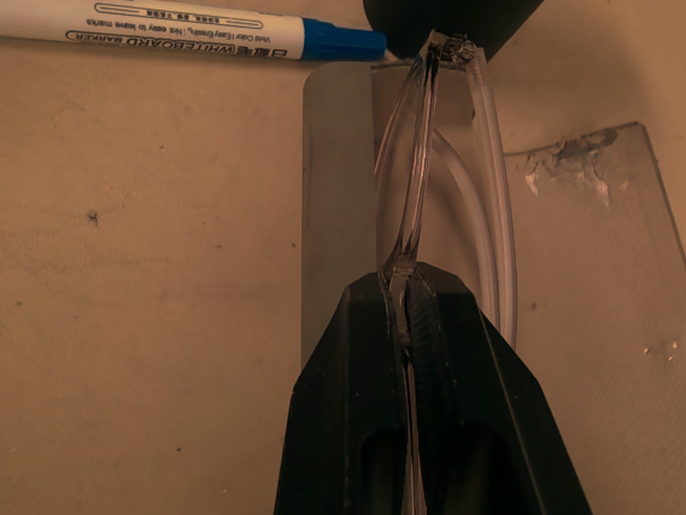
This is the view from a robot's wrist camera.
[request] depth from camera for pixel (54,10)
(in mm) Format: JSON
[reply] {"value_mm": 136}
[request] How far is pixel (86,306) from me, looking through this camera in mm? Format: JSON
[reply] {"value_mm": 118}
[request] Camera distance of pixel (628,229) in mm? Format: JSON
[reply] {"value_mm": 169}
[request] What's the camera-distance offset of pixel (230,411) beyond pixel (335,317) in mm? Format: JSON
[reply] {"value_mm": 41}
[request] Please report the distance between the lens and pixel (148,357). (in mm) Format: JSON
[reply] {"value_mm": 117}
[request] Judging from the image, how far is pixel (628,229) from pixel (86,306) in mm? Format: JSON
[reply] {"value_mm": 176}
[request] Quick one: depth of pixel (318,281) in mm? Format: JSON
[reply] {"value_mm": 128}
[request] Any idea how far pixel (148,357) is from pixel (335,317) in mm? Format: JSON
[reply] {"value_mm": 63}
